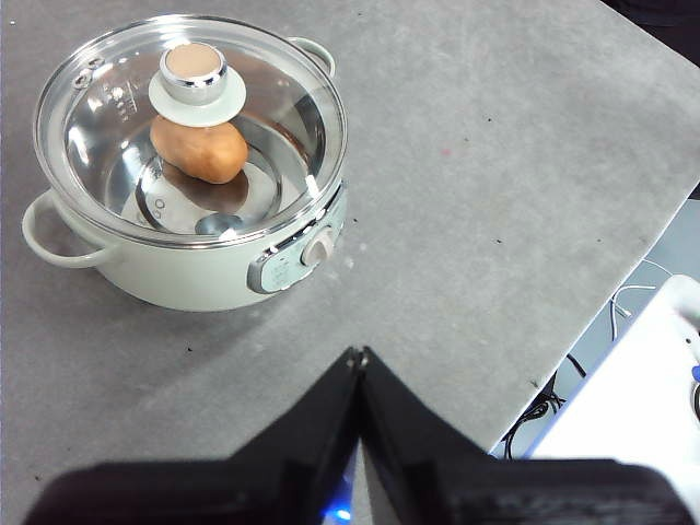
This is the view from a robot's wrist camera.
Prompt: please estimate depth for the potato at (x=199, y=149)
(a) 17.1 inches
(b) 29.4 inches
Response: a

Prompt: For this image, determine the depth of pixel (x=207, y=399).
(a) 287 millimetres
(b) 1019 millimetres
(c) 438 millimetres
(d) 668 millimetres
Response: c

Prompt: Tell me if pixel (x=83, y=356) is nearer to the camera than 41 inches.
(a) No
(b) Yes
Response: b

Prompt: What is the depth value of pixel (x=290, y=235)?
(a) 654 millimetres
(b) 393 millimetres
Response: b

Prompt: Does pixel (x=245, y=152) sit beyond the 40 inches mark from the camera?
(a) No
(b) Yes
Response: a

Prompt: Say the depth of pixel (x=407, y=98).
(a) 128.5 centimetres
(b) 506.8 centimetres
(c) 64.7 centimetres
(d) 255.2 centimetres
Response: c

